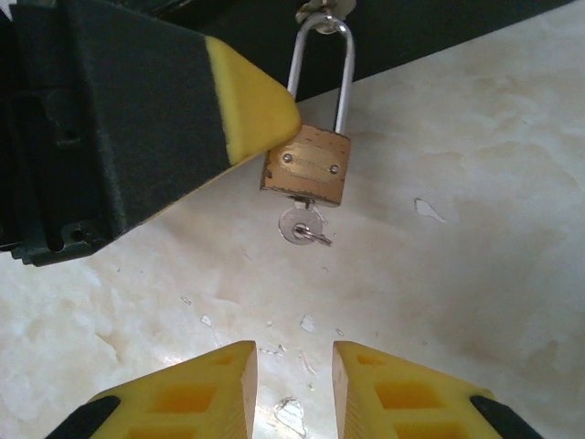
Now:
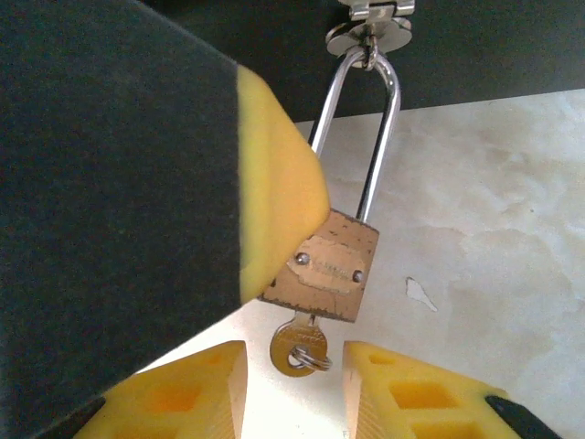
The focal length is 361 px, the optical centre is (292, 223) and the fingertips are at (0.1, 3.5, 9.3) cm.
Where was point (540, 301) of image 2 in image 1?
[546, 199]
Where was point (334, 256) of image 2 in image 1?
[311, 155]
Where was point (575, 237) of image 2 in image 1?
[572, 137]
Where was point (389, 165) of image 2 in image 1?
[388, 113]
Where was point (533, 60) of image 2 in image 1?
out of view
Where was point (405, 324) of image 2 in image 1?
[418, 235]
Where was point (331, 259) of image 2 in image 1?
[310, 157]
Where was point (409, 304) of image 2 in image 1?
[419, 219]
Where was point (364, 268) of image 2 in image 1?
[339, 164]
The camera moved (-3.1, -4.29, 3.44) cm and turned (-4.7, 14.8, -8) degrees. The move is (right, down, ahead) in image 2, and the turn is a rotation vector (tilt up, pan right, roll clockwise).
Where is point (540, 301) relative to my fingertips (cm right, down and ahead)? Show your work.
In image 1: (546, 199)
Lens distortion: small
Corrected for the turn = (546, 199) rotated by (4.7, -14.8, 8) degrees = (429, 199)
Disparity in x = 429 - 540 = -111 px
Pixels from centre = 429 - 292 = 137 px
Depth = (focal length * move right - pixels from centre * move ahead) / disparity = (361 * (-3.1) - 137 * 3.44) / (-111) = (-1119.1 - 471.28) / (-111) = -1590.38 / (-111) = 14.3 cm
Right of the camera ~ 10.0 cm
Down from the camera ~ 3.1 cm
Offset = (right, down, depth) - fingertips = (10.0, 3.1, 14.3) - (0.1, 3.5, 9.3) = (9.9, -0.4, 5.0) cm
Between the fingers? no
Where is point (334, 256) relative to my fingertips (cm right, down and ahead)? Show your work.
In image 1: (311, 155)
Lens distortion: small
Corrected for the turn = (311, 155) rotated by (4.7, -14.8, 8) degrees = (228, 119)
Disparity in y = 119 - 256 = -137 px
Pixels from centre = 119 - 223 = -104 px
Depth = (focal length * move down - pixels from centre * move ahead) / disparity = (361 * (-4.29) - (-104) * 3.44) / (-137) = (-1548.69 - (-357.76)) / (-137) = -1190.93 / (-137) = 8.7 cm
Right of the camera = (x - centre x) * depth / focal length = (334 - 292) * 8.7 / 361 = 1.0 cm
Down from the camera = (y - centre y) * depth / focal length = (256 - 223) * 8.7 / 361 = 0.8 cm
Offset = (right, down, depth) - fingertips = (1.0, 0.8, 8.7) - (0.1, 3.5, 9.3) = (0.9, -2.7, -0.6) cm
Between the fingers? no
